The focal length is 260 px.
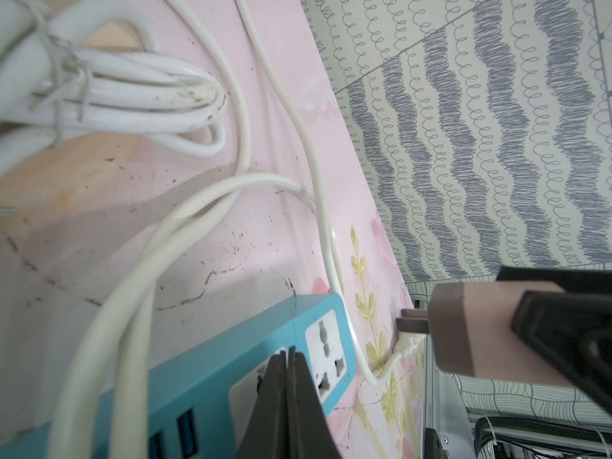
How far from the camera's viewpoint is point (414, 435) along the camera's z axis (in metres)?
0.313

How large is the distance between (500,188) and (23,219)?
0.493 metres

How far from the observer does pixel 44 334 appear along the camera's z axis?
0.071 metres

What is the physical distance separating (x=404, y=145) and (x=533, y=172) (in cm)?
16.9

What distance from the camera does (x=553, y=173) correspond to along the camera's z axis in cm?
36.6

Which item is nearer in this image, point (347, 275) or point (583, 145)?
point (347, 275)

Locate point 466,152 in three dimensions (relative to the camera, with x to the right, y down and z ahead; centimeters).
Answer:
(23.2, -10.5, 39.3)

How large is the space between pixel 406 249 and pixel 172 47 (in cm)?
46.4

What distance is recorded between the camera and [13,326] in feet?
0.217

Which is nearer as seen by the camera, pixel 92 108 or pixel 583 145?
pixel 92 108

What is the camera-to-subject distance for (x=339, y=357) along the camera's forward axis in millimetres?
151

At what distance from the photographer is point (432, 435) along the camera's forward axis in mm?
337

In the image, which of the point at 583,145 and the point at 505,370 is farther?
the point at 583,145

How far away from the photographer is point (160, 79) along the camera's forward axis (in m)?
0.098

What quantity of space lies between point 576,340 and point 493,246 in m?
0.413

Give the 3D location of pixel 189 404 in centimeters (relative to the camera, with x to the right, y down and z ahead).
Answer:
(-3.5, 4.8, 7.4)

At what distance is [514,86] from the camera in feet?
1.125

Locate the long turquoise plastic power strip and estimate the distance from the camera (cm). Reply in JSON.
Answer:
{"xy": [227, 345], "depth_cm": 10.4}
